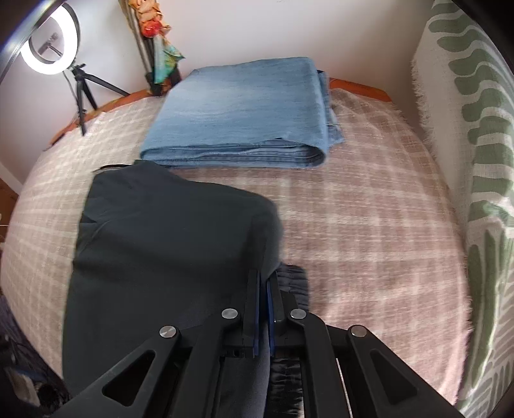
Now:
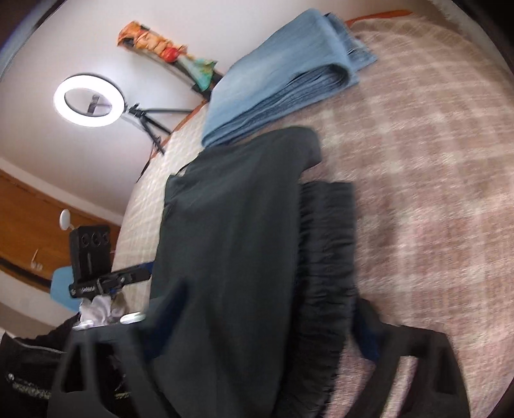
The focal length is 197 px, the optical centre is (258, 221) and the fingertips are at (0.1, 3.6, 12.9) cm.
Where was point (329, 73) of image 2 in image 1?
[304, 148]
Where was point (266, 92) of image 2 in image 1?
[234, 133]
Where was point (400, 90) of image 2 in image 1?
[354, 184]
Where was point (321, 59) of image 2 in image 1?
[307, 134]
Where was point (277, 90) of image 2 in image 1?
[249, 142]
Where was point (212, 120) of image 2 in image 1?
[162, 131]
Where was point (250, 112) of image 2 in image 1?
[209, 149]
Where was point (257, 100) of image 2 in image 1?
[222, 138]
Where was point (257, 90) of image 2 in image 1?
[222, 121]
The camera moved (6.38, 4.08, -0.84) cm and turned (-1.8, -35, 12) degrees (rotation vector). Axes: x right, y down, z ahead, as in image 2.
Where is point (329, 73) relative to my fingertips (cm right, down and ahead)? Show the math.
Match in image 1: (304, 148)
Lens distortion: too large to triangulate
Estimated depth ~ 13.7 cm
Right of the camera ~ 6.6 cm
Down from the camera ~ -13.8 cm
From the fingertips = (right, down, depth) - fingertips = (6.6, -13.8, 13.7) - (0.1, 3.6, 12.9) = (6.5, -17.4, 0.8) cm
Would closing now pinch that exact spot? no
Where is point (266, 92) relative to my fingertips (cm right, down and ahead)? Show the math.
Match in image 1: (234, 133)
Lens distortion: large, but it has little effect on this depth
Without the rotation = (234, 133) rotated by (1.8, 35, -12) degrees = (340, 111)
Disparity in x = 340 - 266 = 74 px
Pixels from centre = 340 - 258 = 82 px
Depth = (focal length * move right - pixels from centre * move ahead) / disparity = (197 * 6.38 - 82 * (-0.84)) / 74 = (1256.86 - (-68.88)) / 74 = 1325.74 / 74 = 17.9 cm
Right of the camera ~ 0.8 cm
Down from the camera ~ -13.8 cm
From the fingertips = (right, down, depth) - fingertips = (0.8, -13.8, 17.9) - (0.1, 3.6, 12.9) = (0.7, -17.4, 5.0) cm
Would closing now pinch that exact spot? no
